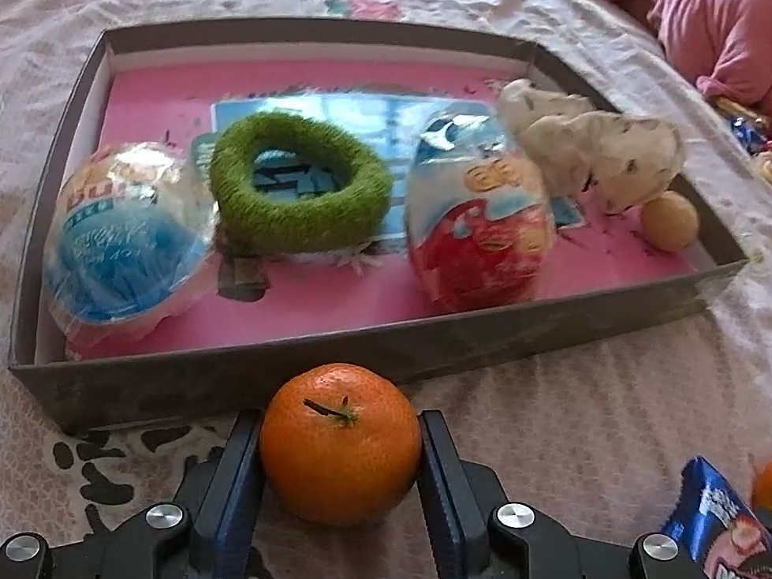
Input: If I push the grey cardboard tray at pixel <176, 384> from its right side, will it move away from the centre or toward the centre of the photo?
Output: Away from the centre
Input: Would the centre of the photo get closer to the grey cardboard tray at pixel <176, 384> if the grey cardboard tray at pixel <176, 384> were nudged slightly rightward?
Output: Yes
